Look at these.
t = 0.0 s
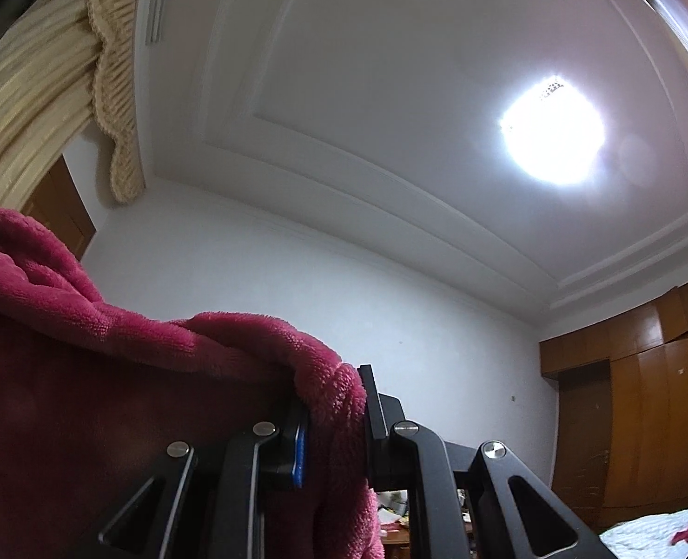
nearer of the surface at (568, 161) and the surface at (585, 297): The surface at (568, 161).
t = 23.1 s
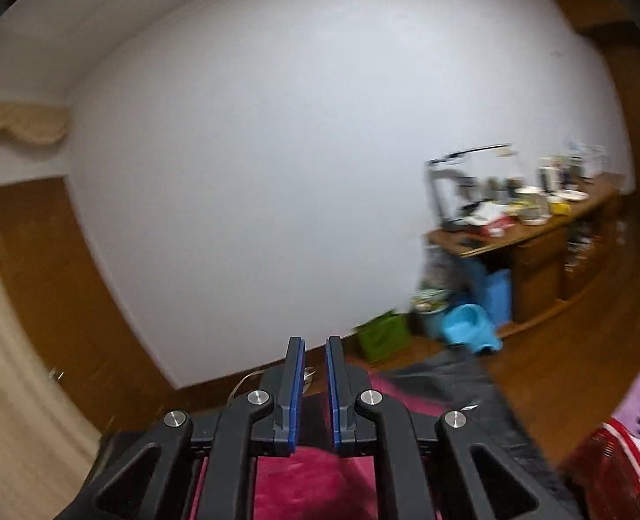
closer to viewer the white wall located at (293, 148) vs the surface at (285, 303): The white wall located at (293, 148).
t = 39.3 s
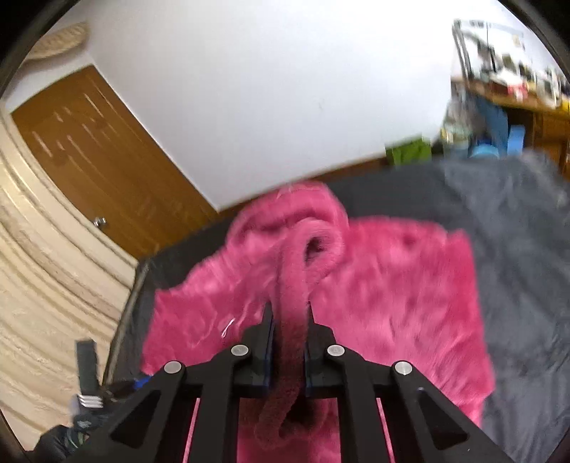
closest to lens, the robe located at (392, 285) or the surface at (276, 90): The robe located at (392, 285).
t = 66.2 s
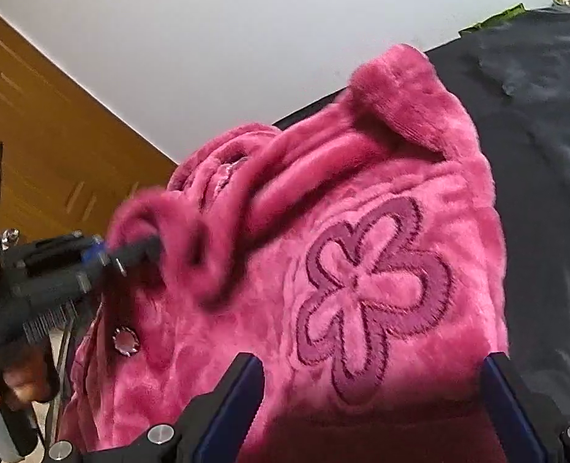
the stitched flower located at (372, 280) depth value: 0.5 feet.
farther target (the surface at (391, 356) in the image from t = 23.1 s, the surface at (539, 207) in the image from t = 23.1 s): The surface at (391, 356) in the image from t = 23.1 s.
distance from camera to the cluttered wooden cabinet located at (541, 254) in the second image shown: 3.5 feet.
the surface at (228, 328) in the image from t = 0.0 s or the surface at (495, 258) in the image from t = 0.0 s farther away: The surface at (495, 258) in the image from t = 0.0 s.
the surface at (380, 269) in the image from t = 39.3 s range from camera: 0.7 feet.
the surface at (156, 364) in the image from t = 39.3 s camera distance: 0.8 feet.
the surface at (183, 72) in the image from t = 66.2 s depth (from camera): 4.7 feet.
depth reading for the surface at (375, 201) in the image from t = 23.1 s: 4.8 feet.
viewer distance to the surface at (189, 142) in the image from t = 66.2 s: 5.6 feet.
